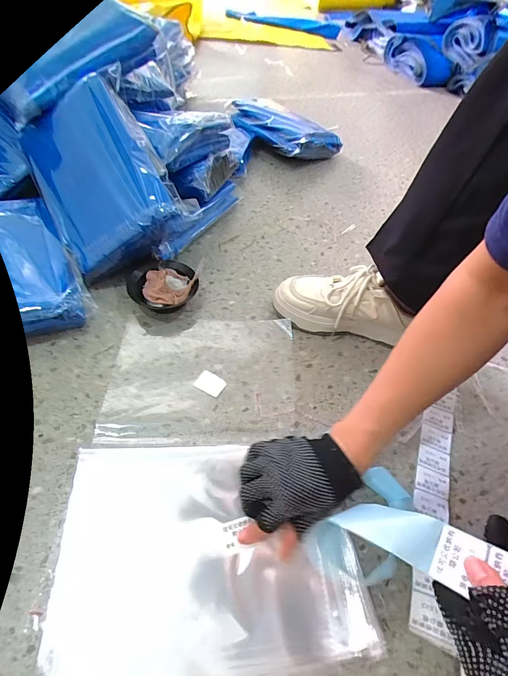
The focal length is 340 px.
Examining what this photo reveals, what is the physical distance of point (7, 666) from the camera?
0.30m

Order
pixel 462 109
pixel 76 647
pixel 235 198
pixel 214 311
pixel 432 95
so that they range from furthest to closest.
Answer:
pixel 432 95 > pixel 235 198 > pixel 214 311 > pixel 462 109 > pixel 76 647

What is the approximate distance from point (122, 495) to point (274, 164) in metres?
0.85

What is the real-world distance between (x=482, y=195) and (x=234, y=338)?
1.165ft

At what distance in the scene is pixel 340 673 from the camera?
30.9 cm

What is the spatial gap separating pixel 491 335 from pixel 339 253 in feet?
1.42

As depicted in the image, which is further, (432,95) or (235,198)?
(432,95)

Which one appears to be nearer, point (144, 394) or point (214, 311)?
point (144, 394)

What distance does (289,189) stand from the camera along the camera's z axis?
0.85m

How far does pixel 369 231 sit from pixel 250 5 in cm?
215.1

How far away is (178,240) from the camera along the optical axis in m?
0.60

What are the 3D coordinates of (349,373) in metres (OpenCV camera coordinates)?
(0.144, 0.053, 0.519)

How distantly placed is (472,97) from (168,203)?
1.268 ft

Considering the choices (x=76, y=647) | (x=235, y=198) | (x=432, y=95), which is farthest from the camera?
(x=432, y=95)

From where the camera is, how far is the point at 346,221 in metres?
0.78

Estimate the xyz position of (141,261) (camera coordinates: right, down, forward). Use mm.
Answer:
(-188, -127, 575)

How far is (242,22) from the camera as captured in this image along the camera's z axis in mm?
1797

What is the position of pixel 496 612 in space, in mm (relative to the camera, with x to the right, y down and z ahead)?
(148, 168, 210)

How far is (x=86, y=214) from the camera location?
0.54 meters

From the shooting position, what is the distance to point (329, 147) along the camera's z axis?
924mm

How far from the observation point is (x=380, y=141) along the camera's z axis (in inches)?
43.22

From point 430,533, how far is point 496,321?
0.611 ft

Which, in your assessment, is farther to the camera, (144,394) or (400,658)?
(144,394)
